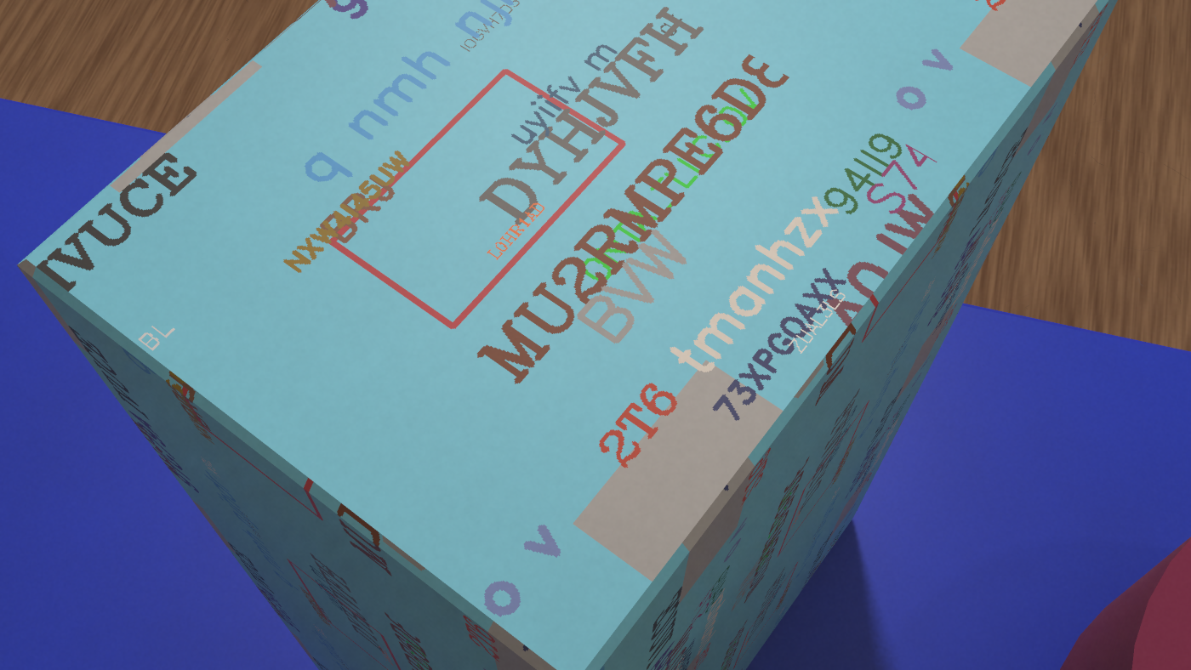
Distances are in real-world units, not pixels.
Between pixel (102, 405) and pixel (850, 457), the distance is 18.3 cm.
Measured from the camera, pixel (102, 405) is 29.4 cm away.
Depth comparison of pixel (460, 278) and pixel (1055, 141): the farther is pixel (1055, 141).
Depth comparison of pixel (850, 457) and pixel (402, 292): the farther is pixel (850, 457).
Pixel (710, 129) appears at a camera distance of 12.5 cm.
